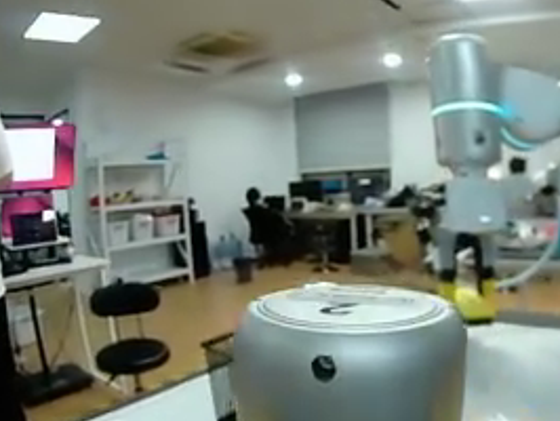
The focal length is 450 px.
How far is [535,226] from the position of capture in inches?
65.84

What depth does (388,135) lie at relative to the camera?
216.21 inches

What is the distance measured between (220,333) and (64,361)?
3.932 feet

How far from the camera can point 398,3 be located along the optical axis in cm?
343.8

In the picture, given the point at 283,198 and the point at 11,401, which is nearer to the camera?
the point at 11,401

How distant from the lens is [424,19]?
3.79 metres

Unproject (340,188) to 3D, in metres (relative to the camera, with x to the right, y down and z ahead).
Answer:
(0.788, -0.293, 5.865)

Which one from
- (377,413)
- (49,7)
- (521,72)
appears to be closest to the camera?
(377,413)

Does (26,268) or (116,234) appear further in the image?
(116,234)

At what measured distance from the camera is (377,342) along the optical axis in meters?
0.07

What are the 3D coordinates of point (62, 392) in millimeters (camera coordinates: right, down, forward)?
(-1277, 980, 2169)

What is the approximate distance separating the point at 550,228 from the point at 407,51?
340.4 centimetres

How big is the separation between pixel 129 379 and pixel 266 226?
12.838ft

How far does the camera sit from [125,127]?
4997mm

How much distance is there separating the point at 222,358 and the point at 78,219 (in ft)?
15.56

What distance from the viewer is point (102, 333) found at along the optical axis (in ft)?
11.25

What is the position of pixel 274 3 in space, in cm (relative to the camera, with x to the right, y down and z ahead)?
(-10.0, -174.7, 349.3)

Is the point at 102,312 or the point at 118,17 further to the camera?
the point at 118,17

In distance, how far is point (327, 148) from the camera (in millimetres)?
5995

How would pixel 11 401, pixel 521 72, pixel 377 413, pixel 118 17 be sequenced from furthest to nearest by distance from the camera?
pixel 118 17, pixel 11 401, pixel 521 72, pixel 377 413

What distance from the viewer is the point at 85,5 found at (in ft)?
10.30

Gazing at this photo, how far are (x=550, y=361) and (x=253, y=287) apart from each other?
4.38 m

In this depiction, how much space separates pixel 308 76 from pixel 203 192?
1.97 m
